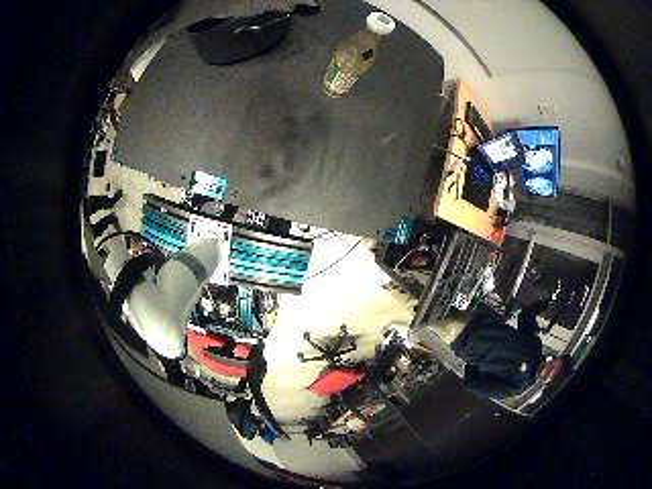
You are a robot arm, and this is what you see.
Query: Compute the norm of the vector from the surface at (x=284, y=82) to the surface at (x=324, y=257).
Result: 114.6 centimeters
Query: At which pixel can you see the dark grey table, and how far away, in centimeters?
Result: (x=245, y=123), 26.3 centimeters
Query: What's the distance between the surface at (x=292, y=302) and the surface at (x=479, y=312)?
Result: 144.5 centimeters
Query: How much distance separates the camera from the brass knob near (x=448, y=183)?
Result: not visible
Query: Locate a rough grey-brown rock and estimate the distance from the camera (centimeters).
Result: no rough grey-brown rock in this image
